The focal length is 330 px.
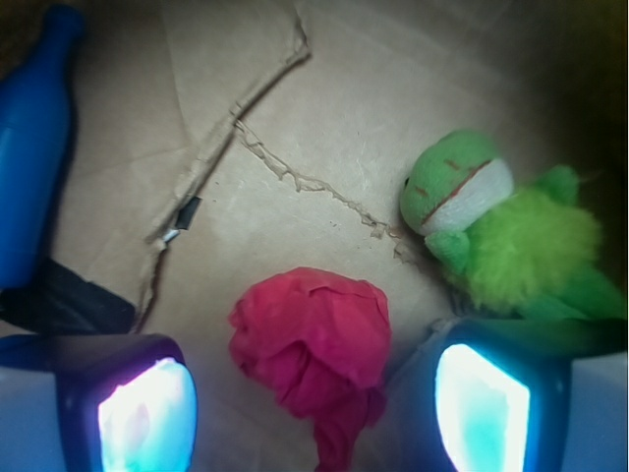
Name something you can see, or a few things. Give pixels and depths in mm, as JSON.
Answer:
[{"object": "red paper", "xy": [312, 338], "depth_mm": 77}, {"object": "fuzzy green plush toy", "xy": [512, 230], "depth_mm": 87}]

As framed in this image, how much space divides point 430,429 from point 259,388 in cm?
6.5

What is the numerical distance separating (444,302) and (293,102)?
0.312 feet

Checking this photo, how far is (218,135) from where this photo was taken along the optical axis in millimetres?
122

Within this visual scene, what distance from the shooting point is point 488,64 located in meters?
0.116

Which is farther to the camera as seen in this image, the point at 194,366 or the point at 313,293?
the point at 194,366

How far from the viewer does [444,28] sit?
11.5cm

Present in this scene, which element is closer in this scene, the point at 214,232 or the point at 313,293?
the point at 313,293

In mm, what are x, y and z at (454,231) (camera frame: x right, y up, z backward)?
(45, 3, -92)

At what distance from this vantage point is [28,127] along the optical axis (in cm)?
10.6

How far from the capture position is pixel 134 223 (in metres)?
0.123

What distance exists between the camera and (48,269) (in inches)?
4.86

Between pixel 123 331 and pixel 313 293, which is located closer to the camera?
pixel 313 293

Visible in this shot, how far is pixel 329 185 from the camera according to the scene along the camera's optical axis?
0.406 feet

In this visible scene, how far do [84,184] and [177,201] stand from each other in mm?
42

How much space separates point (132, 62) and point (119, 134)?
31mm

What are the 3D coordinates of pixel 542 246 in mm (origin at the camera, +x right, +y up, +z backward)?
(66, -1, -84)

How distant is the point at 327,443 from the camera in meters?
0.090
